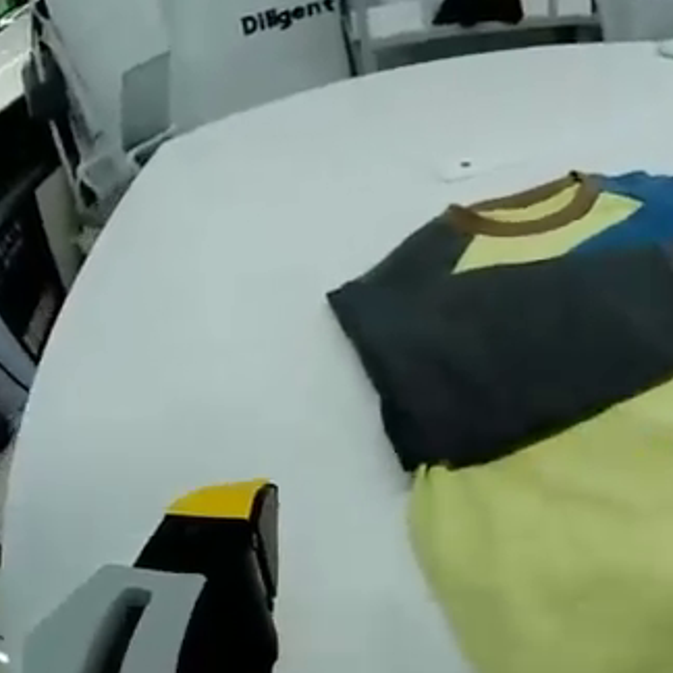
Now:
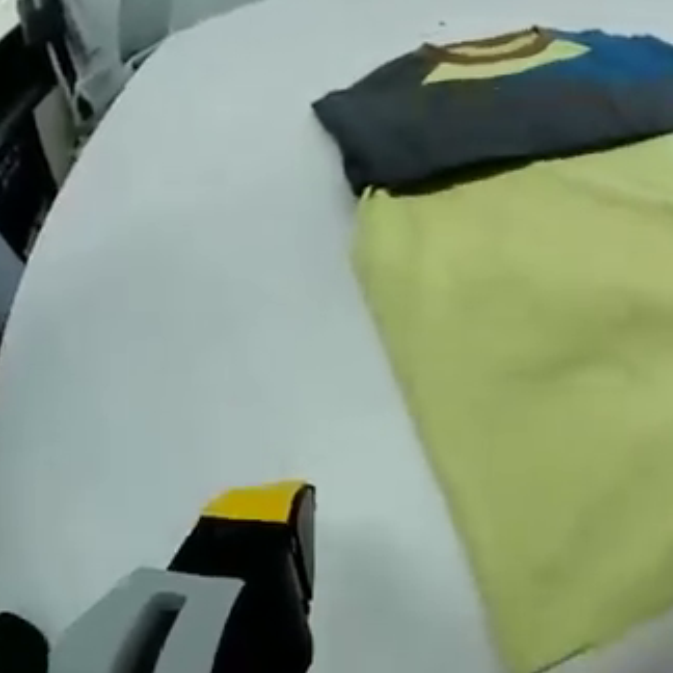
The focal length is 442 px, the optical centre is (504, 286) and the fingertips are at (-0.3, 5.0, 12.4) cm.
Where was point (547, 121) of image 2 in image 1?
[613, 340]
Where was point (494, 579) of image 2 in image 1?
out of view
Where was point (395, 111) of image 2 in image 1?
[433, 325]
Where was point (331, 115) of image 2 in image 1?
[354, 326]
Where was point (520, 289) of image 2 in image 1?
[618, 596]
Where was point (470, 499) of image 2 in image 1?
out of view
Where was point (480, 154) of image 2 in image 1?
[546, 410]
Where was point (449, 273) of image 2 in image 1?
[536, 584]
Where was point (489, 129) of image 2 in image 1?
[548, 358]
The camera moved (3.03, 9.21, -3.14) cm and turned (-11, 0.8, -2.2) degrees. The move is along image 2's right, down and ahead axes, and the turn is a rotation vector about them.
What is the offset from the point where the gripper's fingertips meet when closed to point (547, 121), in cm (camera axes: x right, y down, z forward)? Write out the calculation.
In image 1: (613, 340)
Lens distortion: too large to triangulate
Depth by eye ≈ 27.1 cm
Right of the camera ≈ 2.8 cm
Down from the camera ≈ -10.7 cm
Offset = (right, down, depth) − fingertips = (2.8, -10.7, 27.1) − (-0.3, 5.0, 12.4) = (3.1, -15.7, 14.7) cm
Would the fingertips close on that exact spot? no
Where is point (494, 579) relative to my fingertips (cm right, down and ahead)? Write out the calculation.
In image 1: out of view, so can't triangulate
Depth by eye ≈ 12.0 cm
Right of the camera ≈ -0.3 cm
Down from the camera ≈ 9.4 cm
Offset = (right, down, depth) − fingertips = (-0.3, 9.4, 12.0) − (-0.3, 5.0, 12.4) = (0.0, 4.4, -0.4) cm
Would the fingertips close on that exact spot? no
